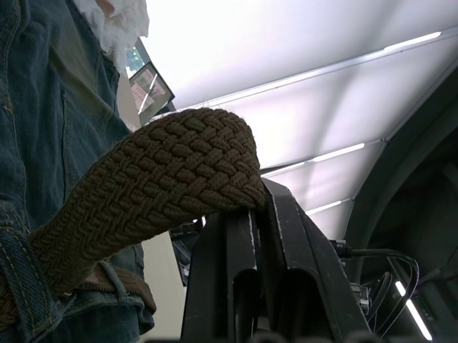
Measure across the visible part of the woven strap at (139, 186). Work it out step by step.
Actual size ≈ 2.8 cm
Opposite edges: (120, 142), (160, 232)
Size in the image = √((160 - 120)² + (232 - 142)²) = 98 px
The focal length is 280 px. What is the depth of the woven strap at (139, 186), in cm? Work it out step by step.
Distance from the camera = focal length · actual size / size in the image = 280 · 2.8 / 98 = 8.0 cm
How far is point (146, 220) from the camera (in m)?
0.074
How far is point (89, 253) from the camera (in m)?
0.090
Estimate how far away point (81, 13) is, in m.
0.453
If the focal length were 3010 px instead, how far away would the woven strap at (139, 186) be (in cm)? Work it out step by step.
Distance from the camera = focal length · actual size / size in the image = 3010 · 2.8 / 98 = 86.0 cm
